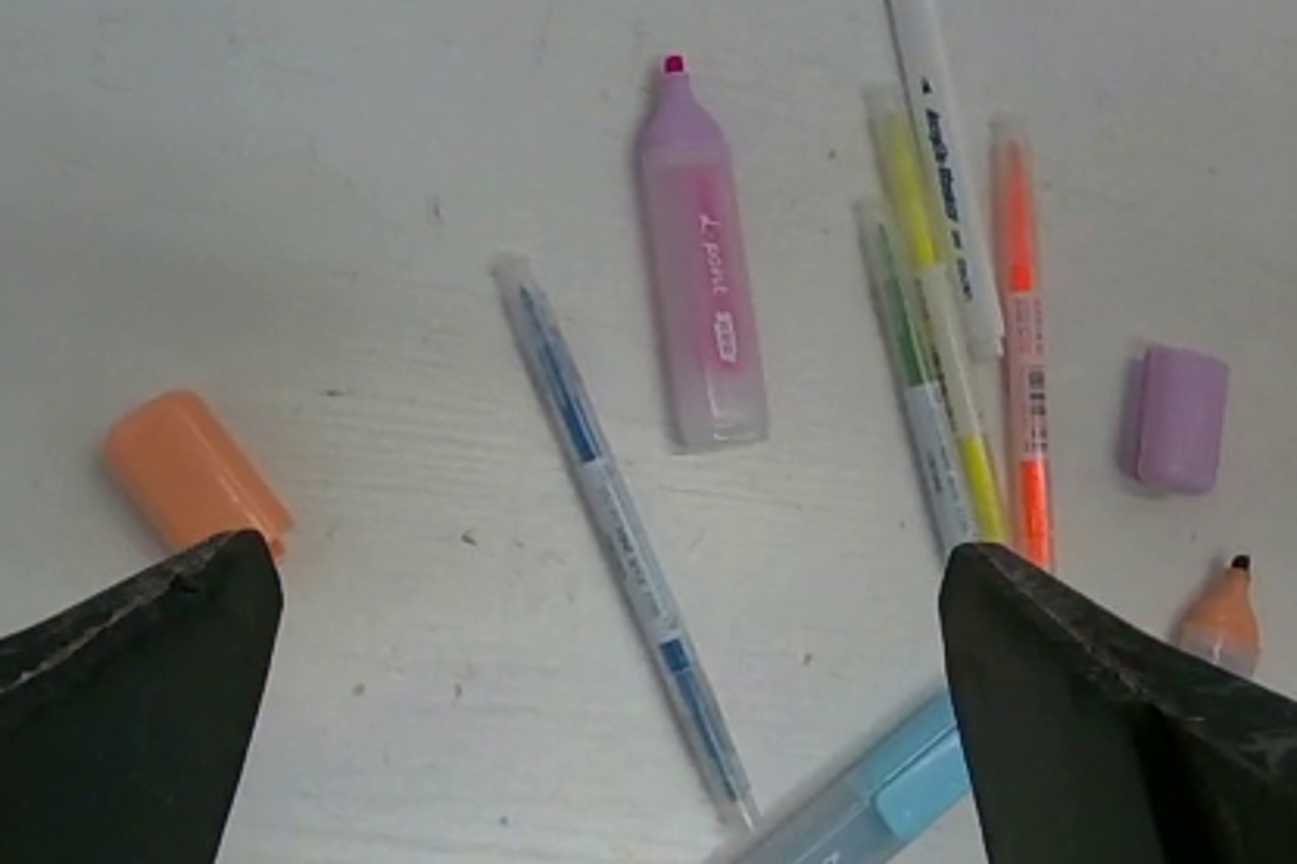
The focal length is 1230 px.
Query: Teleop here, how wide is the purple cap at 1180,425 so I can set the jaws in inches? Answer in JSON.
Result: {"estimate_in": 1.0}
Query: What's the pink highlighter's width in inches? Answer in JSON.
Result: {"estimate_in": 0.9}
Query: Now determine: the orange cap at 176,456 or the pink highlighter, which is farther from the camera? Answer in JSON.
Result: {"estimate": "pink highlighter"}
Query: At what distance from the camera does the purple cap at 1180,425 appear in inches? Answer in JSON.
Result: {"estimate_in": 13.7}
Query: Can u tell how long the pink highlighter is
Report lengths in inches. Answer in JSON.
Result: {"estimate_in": 4.0}
